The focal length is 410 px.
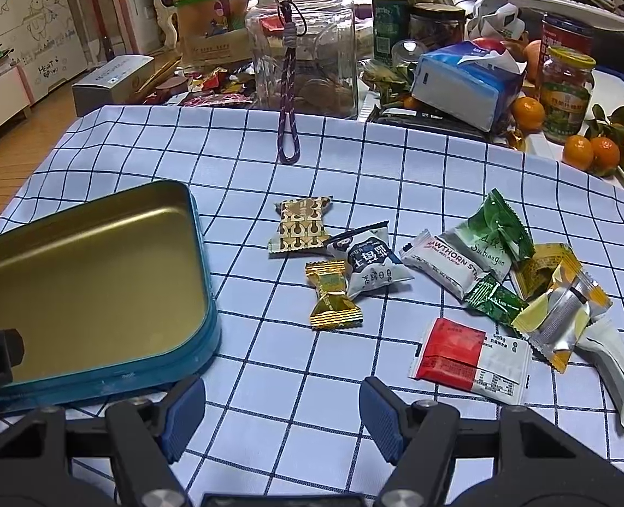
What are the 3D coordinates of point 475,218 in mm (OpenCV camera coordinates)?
(128, -29, 302)

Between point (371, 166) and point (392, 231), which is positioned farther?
point (371, 166)

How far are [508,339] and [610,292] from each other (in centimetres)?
13.1

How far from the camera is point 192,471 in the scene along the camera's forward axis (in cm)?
20.0

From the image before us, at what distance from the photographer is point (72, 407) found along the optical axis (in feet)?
0.741

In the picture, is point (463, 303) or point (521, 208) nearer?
point (463, 303)

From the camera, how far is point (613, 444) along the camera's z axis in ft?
0.610

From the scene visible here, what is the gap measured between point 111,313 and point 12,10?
7.836 ft

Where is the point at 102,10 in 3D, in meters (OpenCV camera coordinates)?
(-1.199, -1.475, 1.871)

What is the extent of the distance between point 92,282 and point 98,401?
0.125 meters

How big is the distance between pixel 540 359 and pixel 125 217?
383 millimetres

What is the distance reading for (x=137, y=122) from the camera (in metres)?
0.431

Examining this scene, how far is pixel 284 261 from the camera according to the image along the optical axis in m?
0.324

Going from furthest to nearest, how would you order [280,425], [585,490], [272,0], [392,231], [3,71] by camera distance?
1. [3,71]
2. [272,0]
3. [392,231]
4. [280,425]
5. [585,490]

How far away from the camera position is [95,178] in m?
0.403

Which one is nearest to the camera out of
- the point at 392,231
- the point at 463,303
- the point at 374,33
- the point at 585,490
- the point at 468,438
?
the point at 585,490

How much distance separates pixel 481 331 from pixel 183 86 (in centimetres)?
51.0

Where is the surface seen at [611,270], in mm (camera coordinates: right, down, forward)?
(268, 9, 292)

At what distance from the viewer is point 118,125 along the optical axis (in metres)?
0.428

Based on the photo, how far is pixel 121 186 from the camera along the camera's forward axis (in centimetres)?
39.6

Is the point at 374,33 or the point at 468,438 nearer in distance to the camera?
the point at 468,438

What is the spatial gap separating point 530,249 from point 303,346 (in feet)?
0.598

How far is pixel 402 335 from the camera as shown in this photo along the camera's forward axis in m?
0.266
